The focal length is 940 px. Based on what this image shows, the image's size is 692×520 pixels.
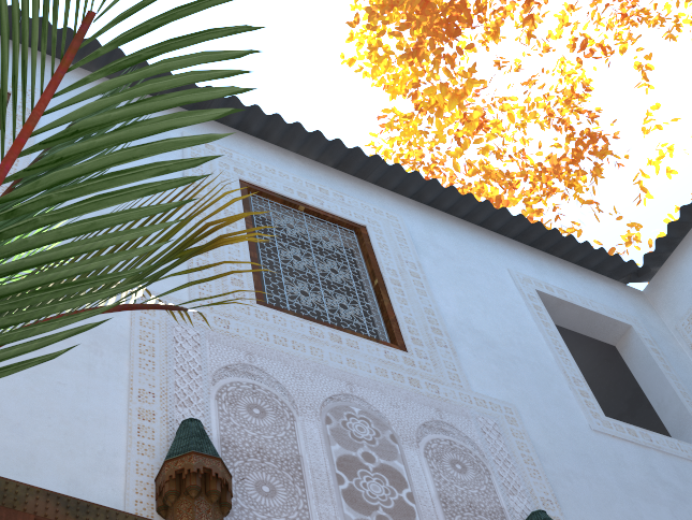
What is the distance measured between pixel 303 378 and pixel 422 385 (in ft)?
1.80

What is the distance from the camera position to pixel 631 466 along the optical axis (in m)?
3.74

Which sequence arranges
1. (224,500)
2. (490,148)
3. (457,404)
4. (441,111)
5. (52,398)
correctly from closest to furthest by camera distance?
(224,500) < (52,398) < (457,404) < (490,148) < (441,111)

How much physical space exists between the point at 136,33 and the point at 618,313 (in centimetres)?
451

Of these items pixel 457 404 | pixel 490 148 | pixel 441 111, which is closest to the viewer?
pixel 457 404

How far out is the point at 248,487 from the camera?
2564 mm

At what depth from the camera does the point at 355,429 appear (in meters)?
3.04

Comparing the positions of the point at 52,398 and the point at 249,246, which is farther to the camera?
the point at 249,246

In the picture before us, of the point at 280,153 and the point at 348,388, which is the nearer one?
the point at 348,388

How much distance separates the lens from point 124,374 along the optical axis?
273 centimetres

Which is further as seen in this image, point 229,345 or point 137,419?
point 229,345

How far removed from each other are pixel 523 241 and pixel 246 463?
3.07m

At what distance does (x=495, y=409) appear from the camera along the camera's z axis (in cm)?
358

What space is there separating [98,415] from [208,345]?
0.58 m

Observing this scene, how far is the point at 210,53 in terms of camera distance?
986mm

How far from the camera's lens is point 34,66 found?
919 mm

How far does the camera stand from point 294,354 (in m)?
3.24

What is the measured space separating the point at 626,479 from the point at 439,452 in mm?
938

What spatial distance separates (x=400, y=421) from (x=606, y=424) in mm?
1173

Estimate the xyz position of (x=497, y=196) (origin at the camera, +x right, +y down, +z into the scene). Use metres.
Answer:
(1.48, -0.61, 9.30)

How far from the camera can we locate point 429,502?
2898mm

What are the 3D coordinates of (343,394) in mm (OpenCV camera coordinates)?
(-7, 459, 3174)

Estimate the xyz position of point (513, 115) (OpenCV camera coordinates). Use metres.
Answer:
(1.61, -1.37, 9.25)
